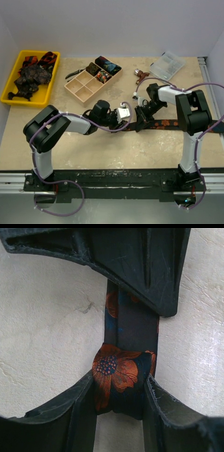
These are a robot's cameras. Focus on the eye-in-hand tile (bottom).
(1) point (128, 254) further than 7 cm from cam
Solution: Yes
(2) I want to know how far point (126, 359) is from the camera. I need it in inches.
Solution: Approx. 4.8 in
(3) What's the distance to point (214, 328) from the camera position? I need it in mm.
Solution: Approx. 163 mm
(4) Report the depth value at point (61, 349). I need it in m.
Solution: Approx. 0.170 m
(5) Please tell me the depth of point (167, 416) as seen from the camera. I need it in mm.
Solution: Approx. 67 mm
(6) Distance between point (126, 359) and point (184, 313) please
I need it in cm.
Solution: Approx. 7.8 cm
